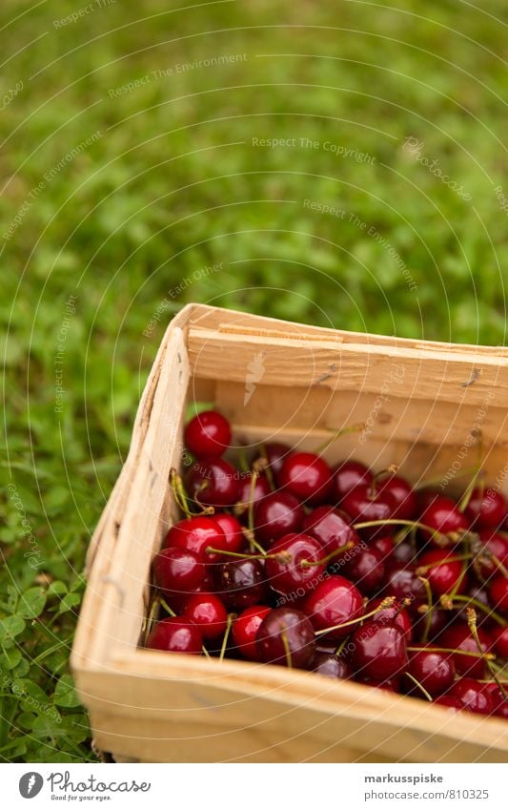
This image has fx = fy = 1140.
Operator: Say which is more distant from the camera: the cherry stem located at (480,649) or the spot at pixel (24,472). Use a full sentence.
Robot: Between the spot at pixel (24,472) and the cherry stem located at (480,649), the one that lies farther from the camera is the spot at pixel (24,472).
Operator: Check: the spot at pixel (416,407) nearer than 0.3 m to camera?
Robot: nope
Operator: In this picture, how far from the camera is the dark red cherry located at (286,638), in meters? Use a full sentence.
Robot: Measured from the camera, the dark red cherry located at (286,638) is 0.380 m away.
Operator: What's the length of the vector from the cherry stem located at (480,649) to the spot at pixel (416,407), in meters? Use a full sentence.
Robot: The cherry stem located at (480,649) and the spot at pixel (416,407) are 0.099 m apart.
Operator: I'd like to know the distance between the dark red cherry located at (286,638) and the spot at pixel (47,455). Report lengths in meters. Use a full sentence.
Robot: A straight line from the dark red cherry located at (286,638) to the spot at pixel (47,455) would be 0.227 m long.
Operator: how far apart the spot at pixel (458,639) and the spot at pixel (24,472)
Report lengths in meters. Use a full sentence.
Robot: Between the spot at pixel (458,639) and the spot at pixel (24,472), the distance is 0.229 m.
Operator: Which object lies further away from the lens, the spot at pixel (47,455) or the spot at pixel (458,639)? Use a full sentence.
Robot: Measured from the camera, the farther of the spot at pixel (47,455) and the spot at pixel (458,639) is the spot at pixel (47,455).
